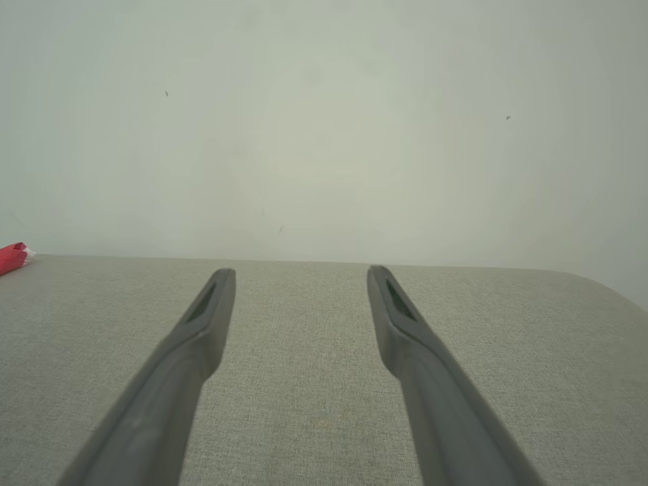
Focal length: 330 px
Please give distance of the surface at 320,271 from the surface at 50,266.
15.8 inches
How far does the camera sit from the surface at 276,246?
25.6 inches
how far between the surface at 276,246 and the surface at 31,29
22.9 inches
How much farther from the camera is the surface at 558,128 than the surface at 50,266?
3.0 inches
Find the depth of the surface at 535,115.
21.3 inches
